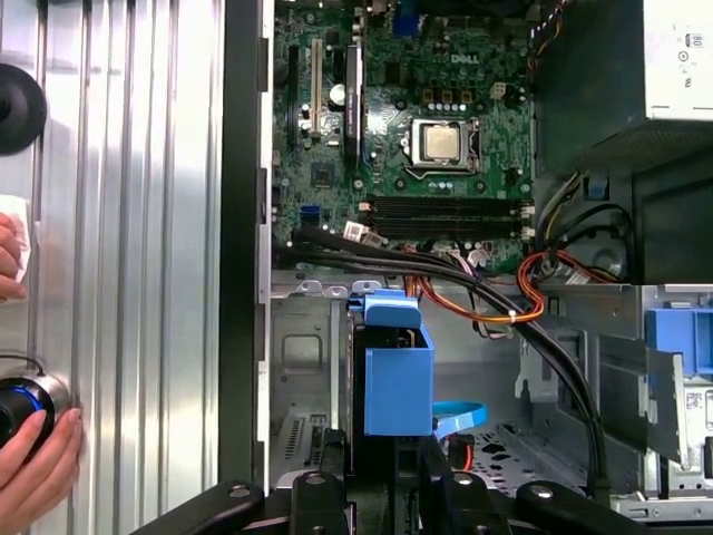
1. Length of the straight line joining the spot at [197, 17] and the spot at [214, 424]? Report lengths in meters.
0.382 meters
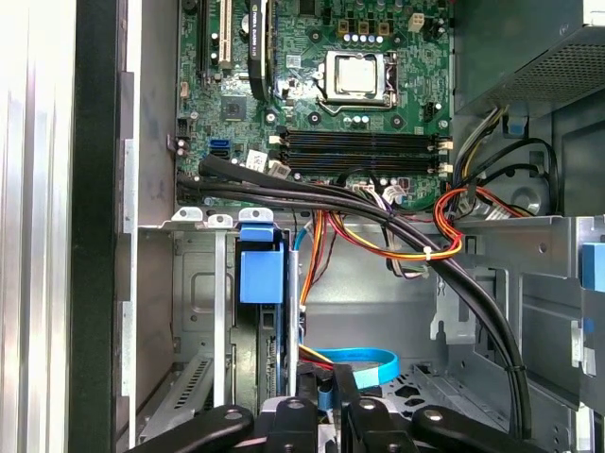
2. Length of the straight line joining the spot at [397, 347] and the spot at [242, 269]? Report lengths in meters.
0.223 meters
